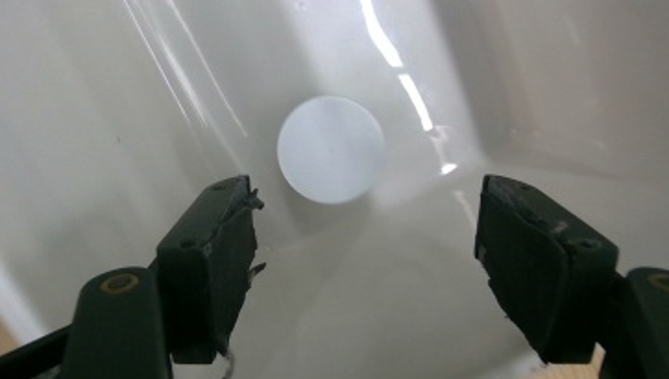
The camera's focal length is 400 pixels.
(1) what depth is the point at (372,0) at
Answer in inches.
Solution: Maybe 7.3 inches.
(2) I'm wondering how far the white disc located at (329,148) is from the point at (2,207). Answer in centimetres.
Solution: Close to 9.4 centimetres.
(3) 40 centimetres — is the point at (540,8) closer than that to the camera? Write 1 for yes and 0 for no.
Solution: 1
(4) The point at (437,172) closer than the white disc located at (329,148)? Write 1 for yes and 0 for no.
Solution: 0
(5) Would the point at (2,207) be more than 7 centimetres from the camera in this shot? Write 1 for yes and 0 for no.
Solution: 1
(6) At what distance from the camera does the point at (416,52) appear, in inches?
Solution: Roughly 7.6 inches.
